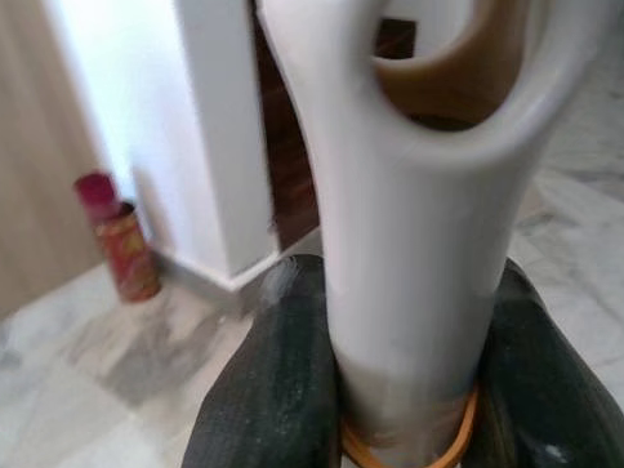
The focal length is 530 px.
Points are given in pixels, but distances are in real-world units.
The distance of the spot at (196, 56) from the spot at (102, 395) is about 66 centimetres.
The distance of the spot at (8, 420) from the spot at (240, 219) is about 57 centimetres.
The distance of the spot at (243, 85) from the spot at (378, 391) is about 96 centimetres.
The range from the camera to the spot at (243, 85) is 97 centimetres.
